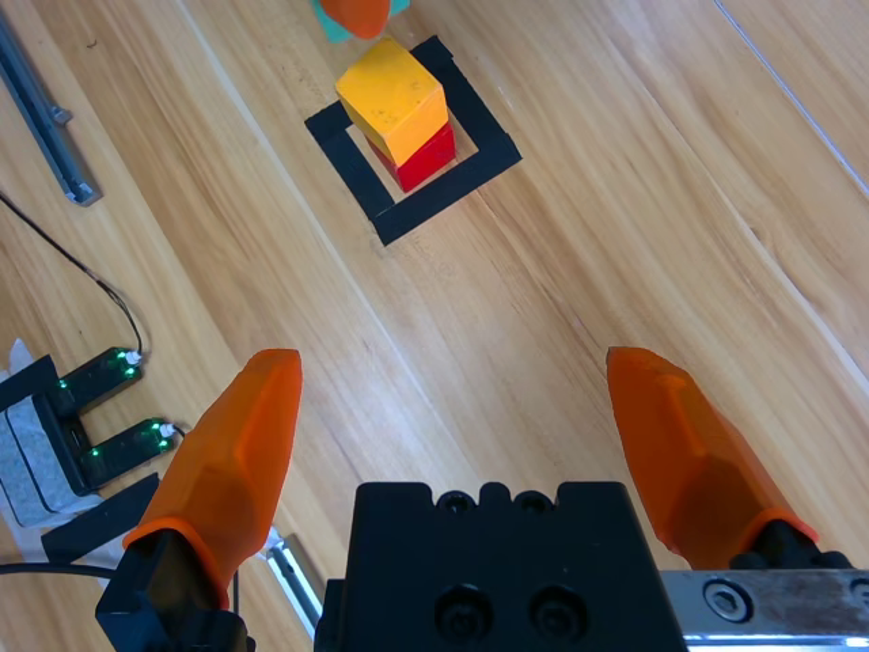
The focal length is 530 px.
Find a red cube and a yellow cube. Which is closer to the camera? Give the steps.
Red cube: pixel (439, 150), depth ≈ 31.2 cm
Yellow cube: pixel (390, 95), depth ≈ 26.1 cm
Comparison: 26.1 < 31.2
Closer to the camera: yellow cube
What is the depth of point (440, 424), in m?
0.323
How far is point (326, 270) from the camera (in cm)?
33.8
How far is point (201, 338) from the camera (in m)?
0.342
